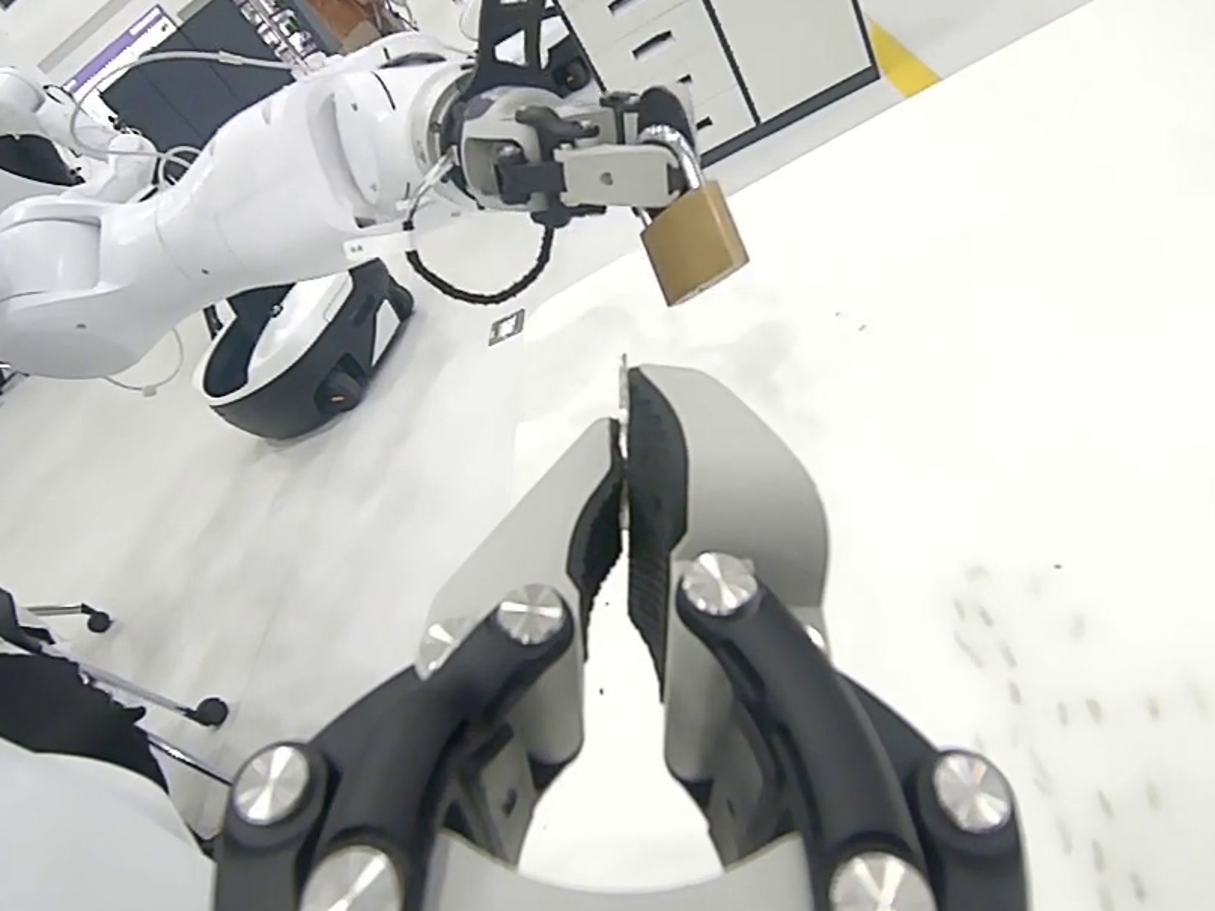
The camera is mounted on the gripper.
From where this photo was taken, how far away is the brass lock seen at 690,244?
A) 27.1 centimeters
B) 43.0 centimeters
A) 27.1 centimeters

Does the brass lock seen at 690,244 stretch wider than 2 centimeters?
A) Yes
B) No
A) Yes

